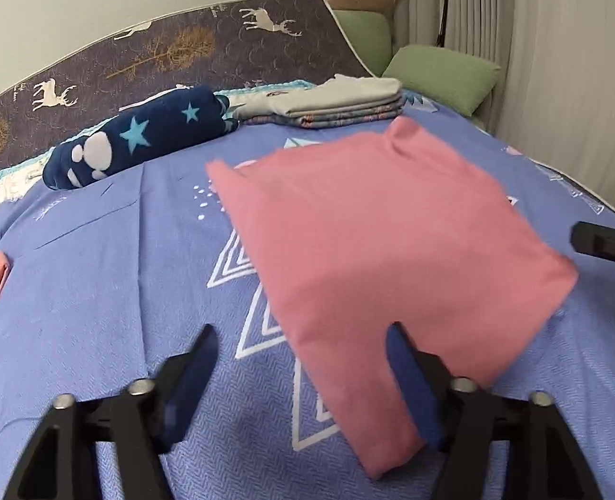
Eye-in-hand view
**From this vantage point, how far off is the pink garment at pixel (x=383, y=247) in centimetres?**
17

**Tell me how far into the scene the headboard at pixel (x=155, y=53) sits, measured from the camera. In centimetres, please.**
84

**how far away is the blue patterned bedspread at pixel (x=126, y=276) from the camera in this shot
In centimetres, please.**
19

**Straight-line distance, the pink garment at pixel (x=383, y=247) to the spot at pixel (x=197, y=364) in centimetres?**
13

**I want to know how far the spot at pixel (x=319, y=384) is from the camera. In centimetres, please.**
12

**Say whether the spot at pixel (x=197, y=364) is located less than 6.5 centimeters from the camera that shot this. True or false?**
False.

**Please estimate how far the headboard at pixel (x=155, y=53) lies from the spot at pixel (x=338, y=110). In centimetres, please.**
97

